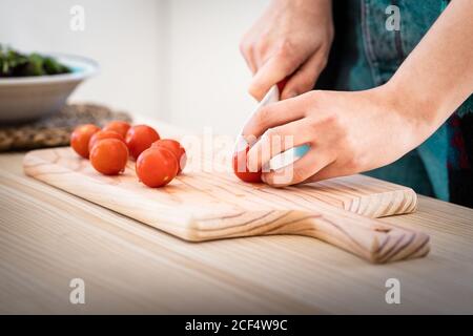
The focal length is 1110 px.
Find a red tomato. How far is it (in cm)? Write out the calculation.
Position in the image: (157, 167)
Edges: (138, 175), (175, 159)
Apparent span = sqrt((175 - 138)^2 + (175 - 159)^2) = 40 px
Real span: about 3.3 cm
Distance from the camera = focal length * real span / apparent span = 1110 * 3.3 / 40 = 91.6 cm
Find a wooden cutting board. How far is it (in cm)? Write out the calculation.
Position in the image: (247, 205)
Edges: (26, 173), (427, 236)
Apparent span = sqrt((427 - 26)^2 + (236 - 173)^2) = 406 px
Real span: about 32.1 cm
Distance from the camera = focal length * real span / apparent span = 1110 * 32.1 / 406 = 87.8 cm
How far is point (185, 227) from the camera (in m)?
0.835
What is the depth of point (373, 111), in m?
0.874
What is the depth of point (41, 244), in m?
0.834
